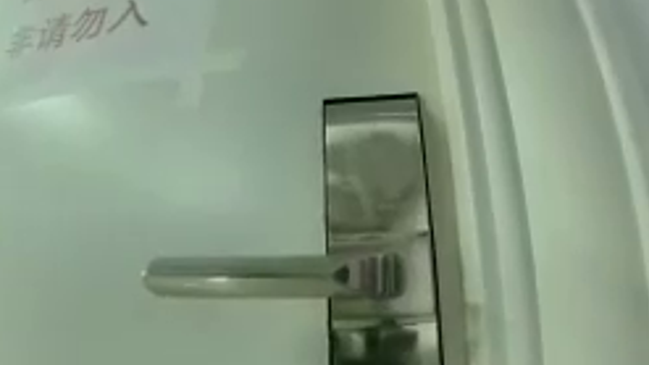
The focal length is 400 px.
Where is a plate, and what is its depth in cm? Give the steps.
Pixel: (377, 227)
Endpoints: (330, 251), (433, 246)
Apparent size = sqrt((433 - 330)^2 + (251 - 246)^2) = 103 px
True size ≈ 6.2 cm
Distance from the camera = focal length * true size / apparent size = 400 * 6.2 / 103 = 24.1 cm
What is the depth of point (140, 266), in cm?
25.6
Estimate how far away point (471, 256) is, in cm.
21.0
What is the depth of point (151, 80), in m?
0.296
